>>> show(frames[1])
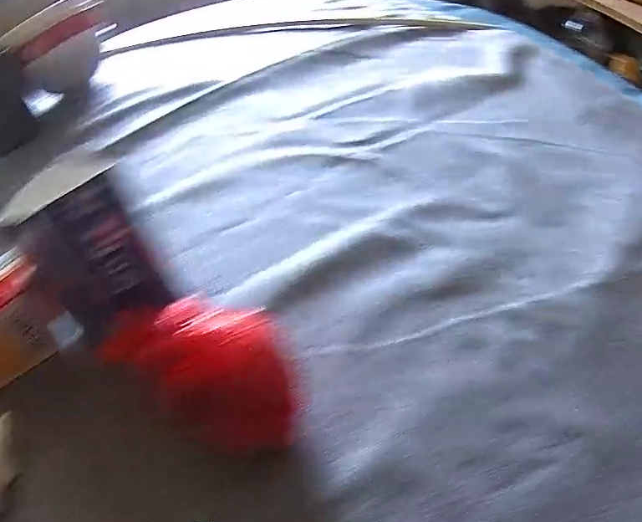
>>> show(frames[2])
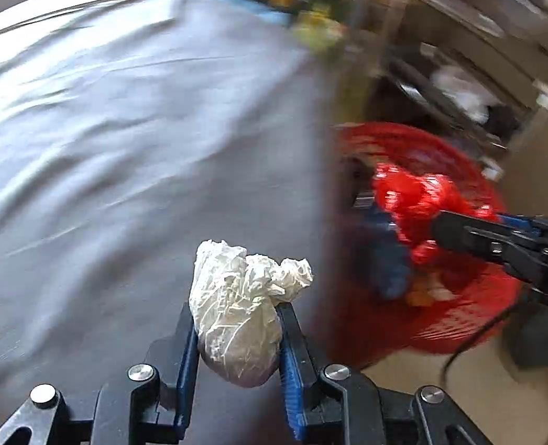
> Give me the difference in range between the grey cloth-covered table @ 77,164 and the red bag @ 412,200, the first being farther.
Roughly 41 mm
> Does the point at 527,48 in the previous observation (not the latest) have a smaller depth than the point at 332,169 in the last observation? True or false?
False
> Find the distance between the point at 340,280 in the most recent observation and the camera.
Roughly 184 mm
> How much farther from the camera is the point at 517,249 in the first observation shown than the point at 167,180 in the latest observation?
58 mm
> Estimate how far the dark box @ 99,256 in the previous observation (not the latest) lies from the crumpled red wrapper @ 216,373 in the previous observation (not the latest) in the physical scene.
Roughly 78 mm
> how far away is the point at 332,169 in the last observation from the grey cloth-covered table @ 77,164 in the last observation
Roughly 183 mm
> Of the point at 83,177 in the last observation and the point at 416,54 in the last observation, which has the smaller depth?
The point at 83,177 in the last observation
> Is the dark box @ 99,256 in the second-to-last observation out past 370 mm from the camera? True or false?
False
